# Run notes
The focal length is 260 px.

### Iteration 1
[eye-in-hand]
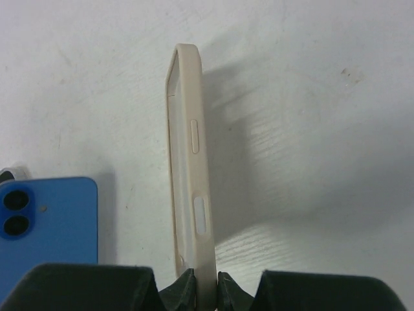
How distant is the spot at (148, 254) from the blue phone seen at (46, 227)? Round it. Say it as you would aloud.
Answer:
Nine centimetres
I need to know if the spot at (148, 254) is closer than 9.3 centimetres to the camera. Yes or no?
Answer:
No
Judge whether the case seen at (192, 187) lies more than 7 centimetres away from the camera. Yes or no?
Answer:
Yes
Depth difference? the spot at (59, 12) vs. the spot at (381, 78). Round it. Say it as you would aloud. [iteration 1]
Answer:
Seven centimetres
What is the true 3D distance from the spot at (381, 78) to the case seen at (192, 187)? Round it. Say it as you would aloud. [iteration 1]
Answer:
Thirteen centimetres

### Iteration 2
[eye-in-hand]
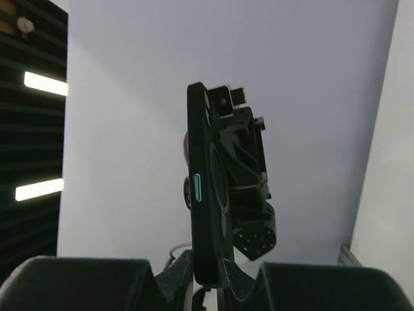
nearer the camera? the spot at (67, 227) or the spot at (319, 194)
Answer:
The spot at (319, 194)
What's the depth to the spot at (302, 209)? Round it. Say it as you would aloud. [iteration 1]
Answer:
Eighteen centimetres
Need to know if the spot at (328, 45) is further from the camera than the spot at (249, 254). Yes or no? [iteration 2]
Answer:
Yes
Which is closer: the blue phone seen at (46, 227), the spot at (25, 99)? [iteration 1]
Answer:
The blue phone seen at (46, 227)
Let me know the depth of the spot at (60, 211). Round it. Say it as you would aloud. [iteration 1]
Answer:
Twenty centimetres
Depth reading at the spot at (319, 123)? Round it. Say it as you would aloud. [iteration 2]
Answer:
Seventy centimetres
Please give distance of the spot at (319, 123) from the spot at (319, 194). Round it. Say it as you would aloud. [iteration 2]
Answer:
Twenty centimetres
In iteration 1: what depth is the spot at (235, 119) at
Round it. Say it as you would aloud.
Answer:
Eighteen centimetres
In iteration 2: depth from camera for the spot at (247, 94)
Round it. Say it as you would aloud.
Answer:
Seventy-two centimetres
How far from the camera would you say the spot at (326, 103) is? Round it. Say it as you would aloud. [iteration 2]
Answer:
Sixty-nine centimetres
